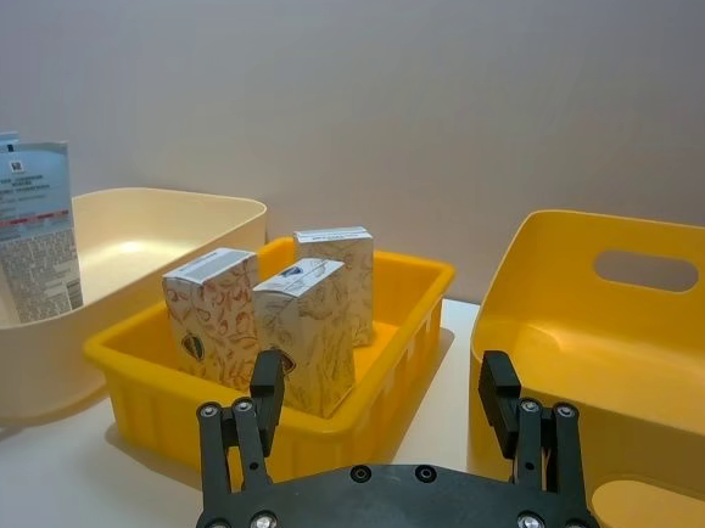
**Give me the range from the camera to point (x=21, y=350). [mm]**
approximately 300 mm

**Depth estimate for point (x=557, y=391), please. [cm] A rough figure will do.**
approximately 38 cm

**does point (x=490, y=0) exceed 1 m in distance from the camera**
nope

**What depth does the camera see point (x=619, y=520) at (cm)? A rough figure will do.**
approximately 27 cm

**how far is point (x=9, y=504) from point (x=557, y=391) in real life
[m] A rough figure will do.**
approximately 0.38 m

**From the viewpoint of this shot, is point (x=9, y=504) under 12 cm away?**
nope

